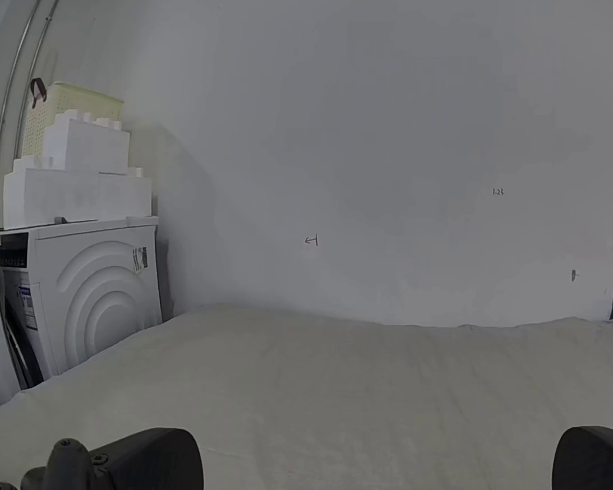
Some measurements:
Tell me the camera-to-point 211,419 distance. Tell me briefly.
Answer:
476 millimetres from the camera.
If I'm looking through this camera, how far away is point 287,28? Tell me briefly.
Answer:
Maybe 1079 millimetres.
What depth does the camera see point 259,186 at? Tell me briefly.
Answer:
Looks like 1151 millimetres.
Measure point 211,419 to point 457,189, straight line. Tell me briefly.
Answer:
It's about 965 millimetres.
